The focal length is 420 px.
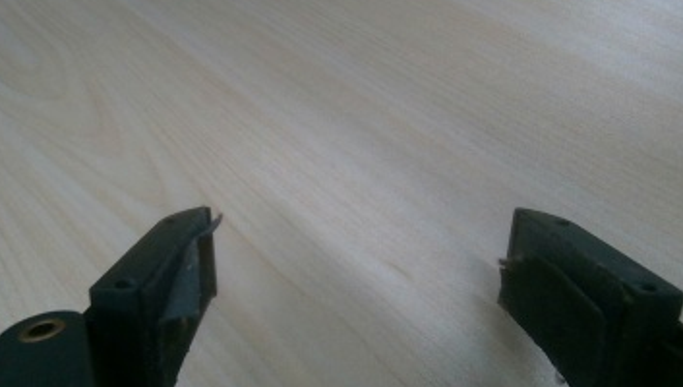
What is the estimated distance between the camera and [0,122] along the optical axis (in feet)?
0.542

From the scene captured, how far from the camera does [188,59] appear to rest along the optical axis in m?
0.169

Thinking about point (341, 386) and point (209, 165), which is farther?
point (209, 165)

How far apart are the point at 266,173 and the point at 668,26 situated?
0.478 ft

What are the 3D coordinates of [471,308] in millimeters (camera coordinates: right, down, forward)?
(35, 31, 115)

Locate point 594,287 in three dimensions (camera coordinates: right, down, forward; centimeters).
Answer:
(4.2, 1.6, 7.2)

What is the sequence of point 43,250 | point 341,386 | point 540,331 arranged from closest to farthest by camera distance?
point 540,331 < point 341,386 < point 43,250

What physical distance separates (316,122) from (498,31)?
7.5 centimetres

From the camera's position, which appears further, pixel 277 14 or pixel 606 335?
pixel 277 14

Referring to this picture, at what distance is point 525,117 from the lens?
0.459 ft

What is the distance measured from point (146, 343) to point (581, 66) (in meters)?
0.154

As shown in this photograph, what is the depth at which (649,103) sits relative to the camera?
13.7 cm

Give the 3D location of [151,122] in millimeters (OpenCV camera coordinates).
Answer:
(-72, -27, 156)

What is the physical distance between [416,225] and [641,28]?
0.351 feet

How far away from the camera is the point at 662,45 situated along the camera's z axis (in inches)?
5.76

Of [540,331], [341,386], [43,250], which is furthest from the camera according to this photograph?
[43,250]

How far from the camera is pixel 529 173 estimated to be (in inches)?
5.16

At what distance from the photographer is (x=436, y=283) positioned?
0.119 metres

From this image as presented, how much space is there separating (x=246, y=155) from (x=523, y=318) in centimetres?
9.7

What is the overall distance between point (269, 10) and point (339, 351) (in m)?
0.138

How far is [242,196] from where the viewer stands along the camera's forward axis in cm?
13.8

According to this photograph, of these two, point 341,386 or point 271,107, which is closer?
point 341,386

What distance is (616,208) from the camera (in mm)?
123
